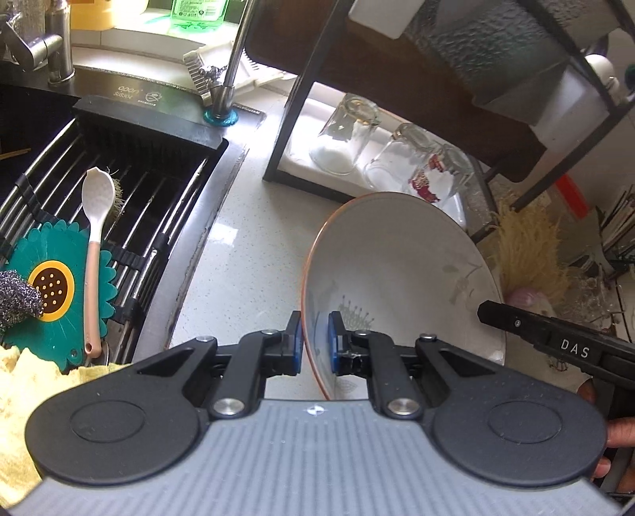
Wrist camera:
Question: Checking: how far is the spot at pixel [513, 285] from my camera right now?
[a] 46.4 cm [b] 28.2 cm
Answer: b

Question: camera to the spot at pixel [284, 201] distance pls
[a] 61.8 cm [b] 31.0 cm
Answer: b

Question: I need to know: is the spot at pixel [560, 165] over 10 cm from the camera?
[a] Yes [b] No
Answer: a

